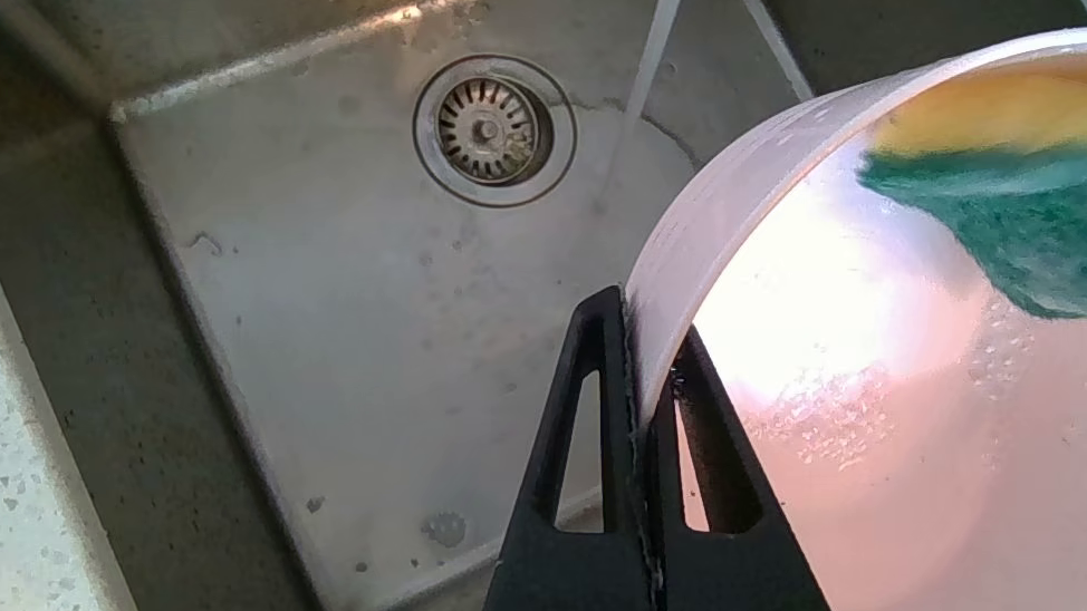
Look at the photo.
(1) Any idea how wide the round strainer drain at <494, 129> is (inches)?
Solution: Around 4.6 inches, I'd say.
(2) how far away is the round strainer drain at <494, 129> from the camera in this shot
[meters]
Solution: The round strainer drain at <494, 129> sits about 0.526 meters away.
